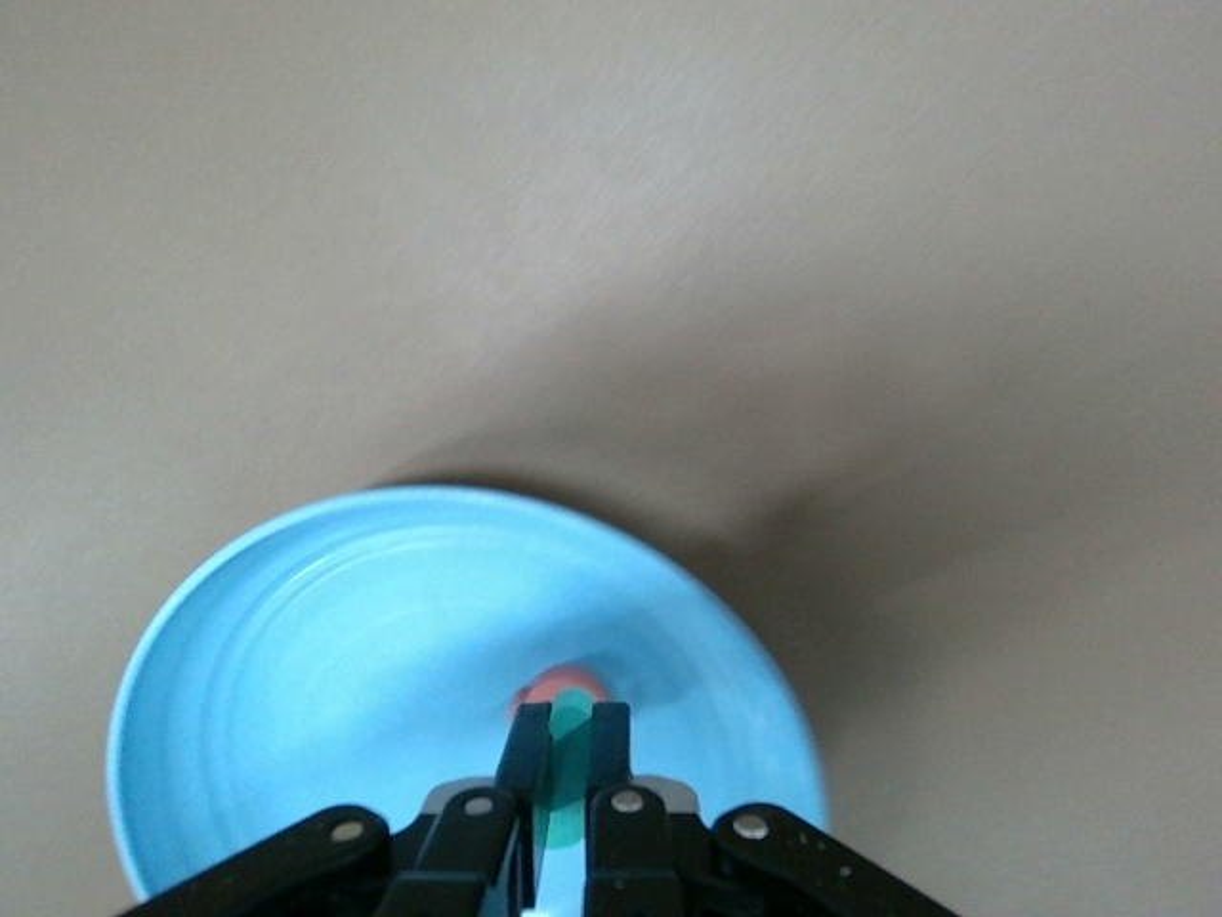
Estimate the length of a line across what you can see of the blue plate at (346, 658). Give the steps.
Real size ≈ 17.2 cm
Edges: (115, 709), (754, 640)
Size in the image = √((754 − 115)² + (709 − 640)²) = 643 px
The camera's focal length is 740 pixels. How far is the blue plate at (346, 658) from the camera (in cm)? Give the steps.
Depth = focal length × real size ÷ size in the image = 740 × 17.2 ÷ 643 = 19.8 cm
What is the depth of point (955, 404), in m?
0.190
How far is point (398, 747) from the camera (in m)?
0.216
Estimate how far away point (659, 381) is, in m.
0.193
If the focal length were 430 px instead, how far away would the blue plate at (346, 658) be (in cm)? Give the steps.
Depth = focal length × real size ÷ size in the image = 430 × 17.2 ÷ 643 = 11.5 cm
